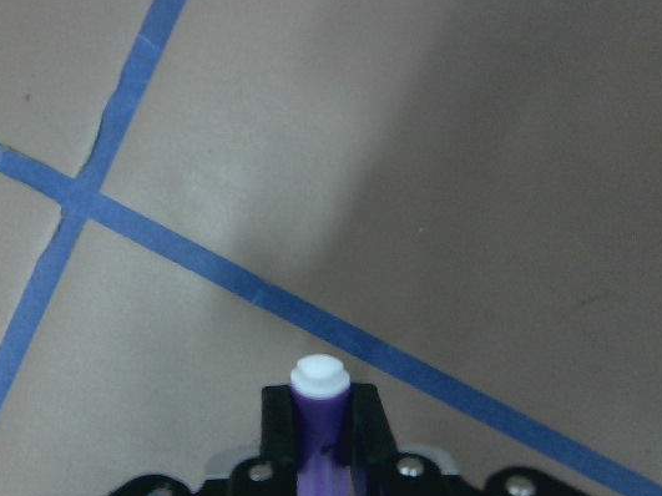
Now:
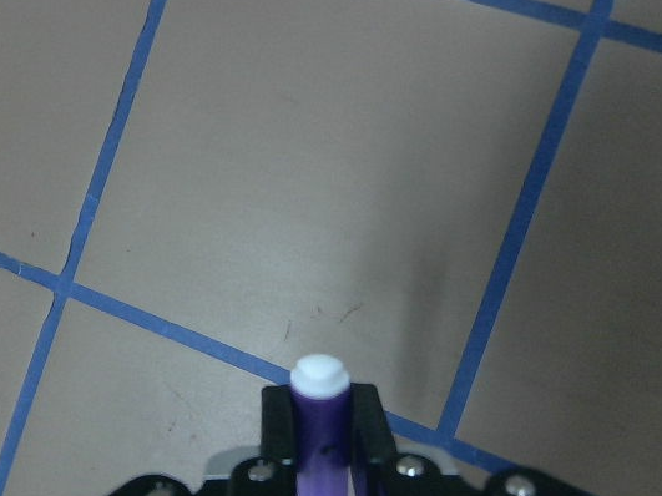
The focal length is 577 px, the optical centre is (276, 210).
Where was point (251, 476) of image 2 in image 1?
on the gripper
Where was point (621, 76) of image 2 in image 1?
out of view
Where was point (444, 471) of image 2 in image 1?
on the gripper
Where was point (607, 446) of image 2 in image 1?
out of view
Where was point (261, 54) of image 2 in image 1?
out of view
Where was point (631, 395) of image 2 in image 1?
out of view
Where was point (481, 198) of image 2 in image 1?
out of view
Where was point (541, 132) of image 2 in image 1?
out of view
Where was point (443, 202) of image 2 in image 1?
out of view
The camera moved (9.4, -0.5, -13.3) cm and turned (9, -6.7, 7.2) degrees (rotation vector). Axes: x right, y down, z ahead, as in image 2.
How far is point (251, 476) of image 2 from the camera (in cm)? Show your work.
Same point in image 1: it moves with the camera, so can't triangulate
Estimated depth ≈ 11.1 cm
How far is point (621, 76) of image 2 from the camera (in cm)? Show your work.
Same point in image 1: out of view, so can't triangulate
Estimated depth ≈ 30.3 cm
